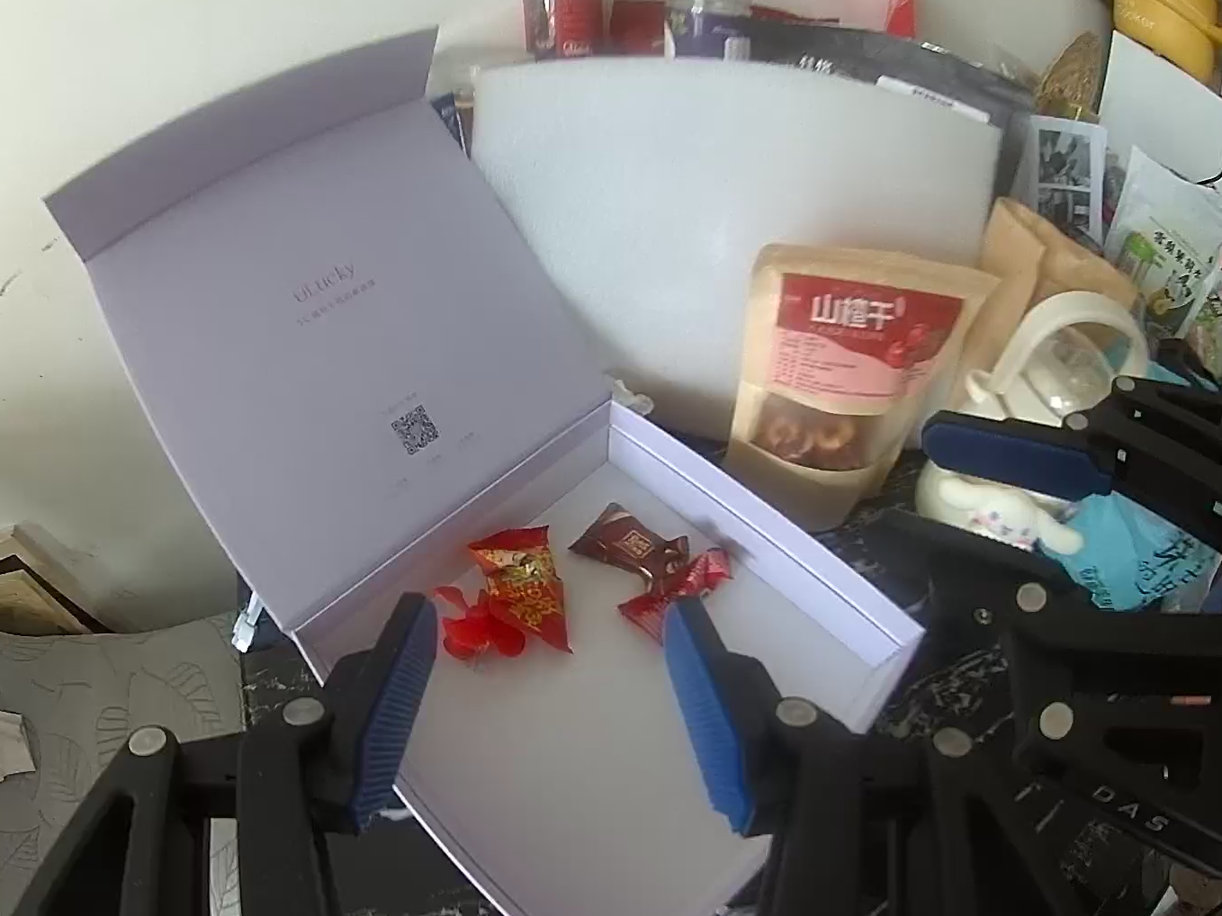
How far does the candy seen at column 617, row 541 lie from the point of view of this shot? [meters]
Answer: 0.311 meters
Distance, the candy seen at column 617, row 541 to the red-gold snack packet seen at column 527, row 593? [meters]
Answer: 0.065 meters
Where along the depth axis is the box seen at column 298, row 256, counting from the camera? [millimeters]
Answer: 249 millimeters
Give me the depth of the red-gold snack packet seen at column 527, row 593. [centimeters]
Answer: 27.5 centimeters
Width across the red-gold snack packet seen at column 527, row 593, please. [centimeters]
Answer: 4.0 centimeters
